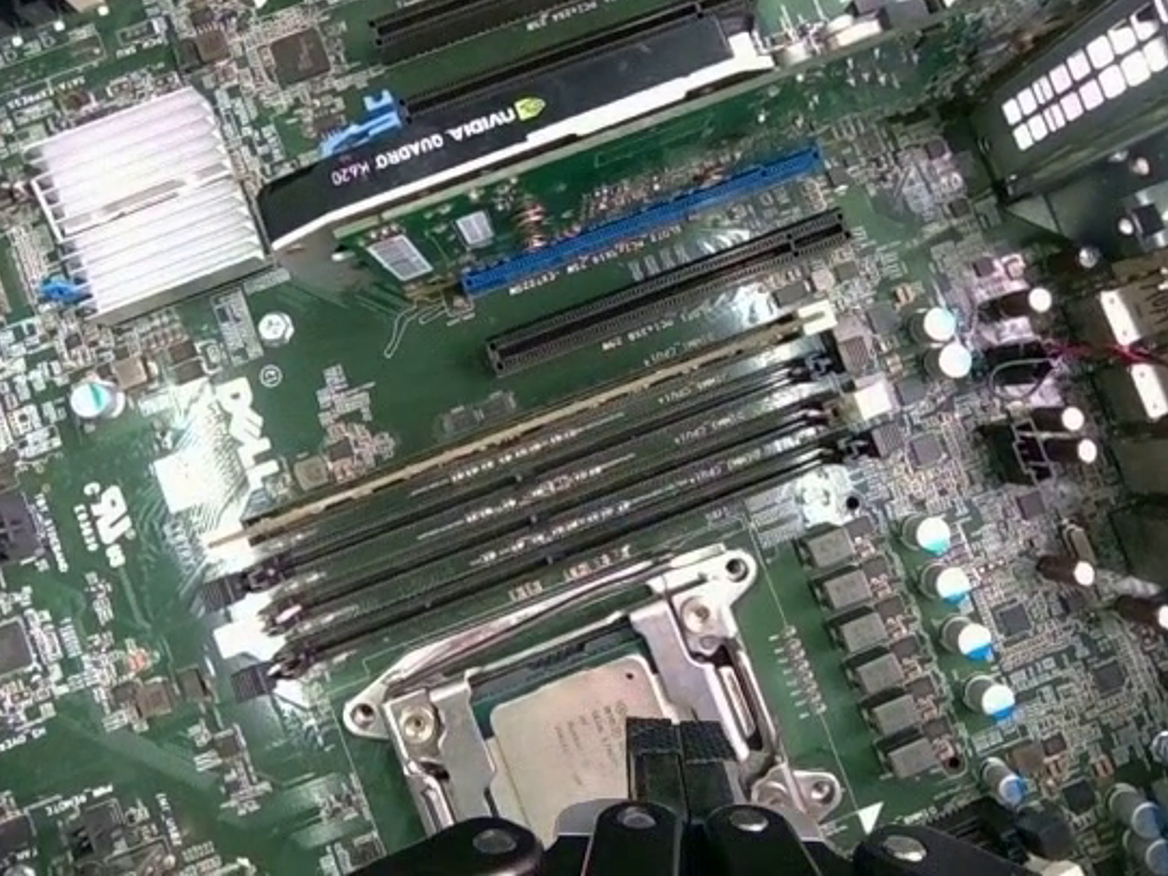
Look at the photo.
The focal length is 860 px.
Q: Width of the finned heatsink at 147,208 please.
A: 4.2 centimeters.
